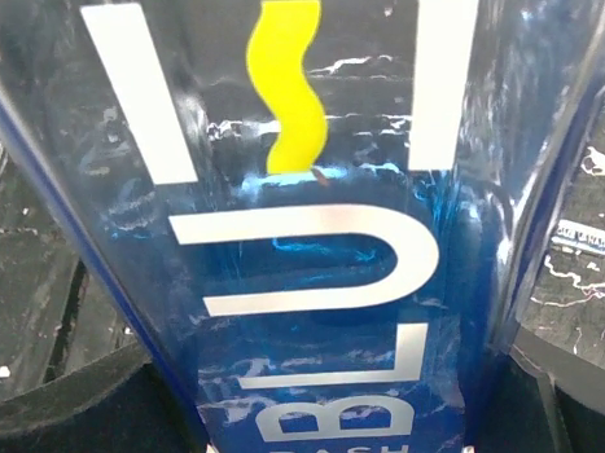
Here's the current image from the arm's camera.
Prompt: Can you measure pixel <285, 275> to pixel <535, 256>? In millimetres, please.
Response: Approximately 32mm

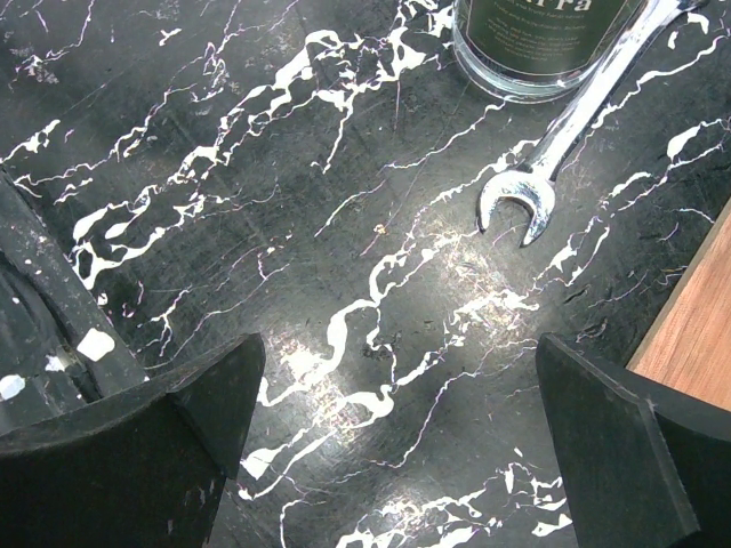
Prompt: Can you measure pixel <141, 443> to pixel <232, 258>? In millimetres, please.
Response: Approximately 228mm

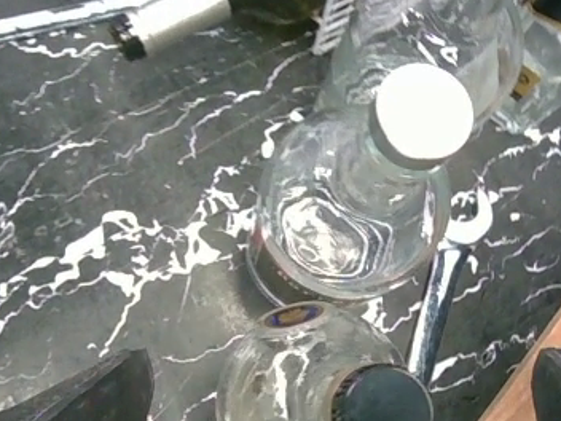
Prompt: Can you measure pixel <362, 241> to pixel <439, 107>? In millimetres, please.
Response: Approximately 92mm

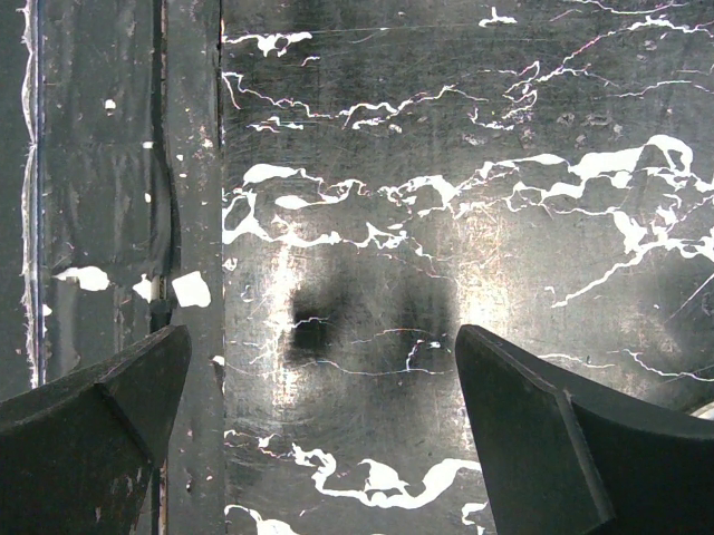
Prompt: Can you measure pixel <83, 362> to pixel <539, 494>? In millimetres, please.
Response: Approximately 235mm

